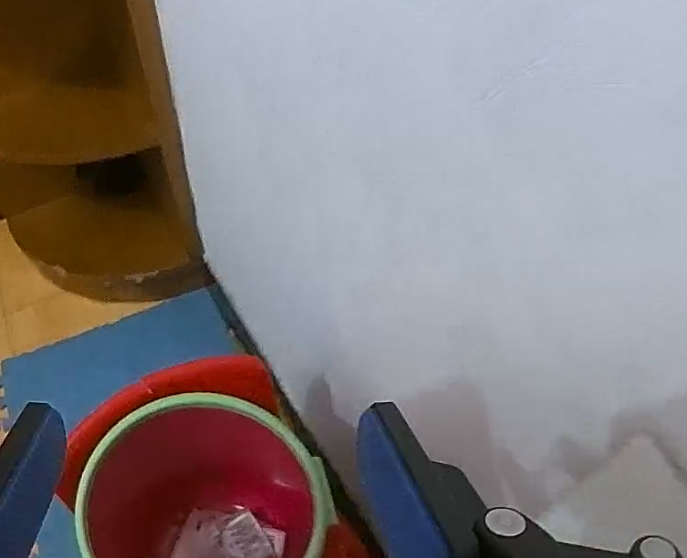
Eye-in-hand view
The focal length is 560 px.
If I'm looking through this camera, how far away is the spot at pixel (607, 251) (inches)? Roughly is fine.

11 in, roughly.

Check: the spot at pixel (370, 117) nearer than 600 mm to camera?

Yes

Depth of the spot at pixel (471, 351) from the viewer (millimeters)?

Roughly 433 mm.

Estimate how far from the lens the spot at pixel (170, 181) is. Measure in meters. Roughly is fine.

Approximately 1.05 m.

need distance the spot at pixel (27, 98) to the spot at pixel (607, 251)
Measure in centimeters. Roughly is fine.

The distance is about 121 cm.

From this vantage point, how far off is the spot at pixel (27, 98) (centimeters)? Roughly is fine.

Looks like 106 cm.

